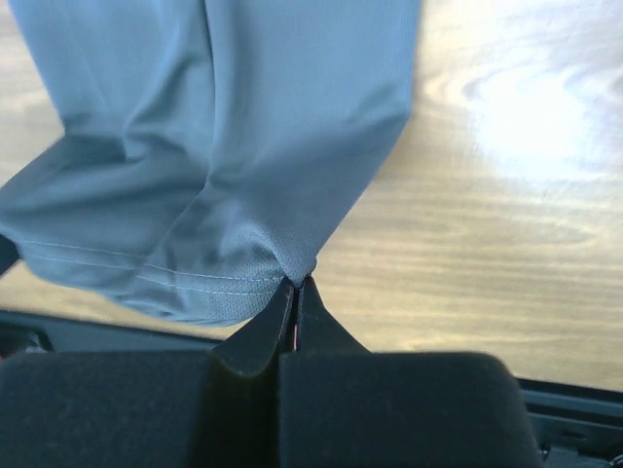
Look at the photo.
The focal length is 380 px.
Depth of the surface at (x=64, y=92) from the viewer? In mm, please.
216 mm
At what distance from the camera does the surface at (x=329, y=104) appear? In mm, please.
187 mm
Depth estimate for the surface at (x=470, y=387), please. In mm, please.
32 mm
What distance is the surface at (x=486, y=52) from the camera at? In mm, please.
165 mm
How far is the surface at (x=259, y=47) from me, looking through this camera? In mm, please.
180 mm
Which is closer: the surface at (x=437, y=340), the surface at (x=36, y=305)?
the surface at (x=437, y=340)
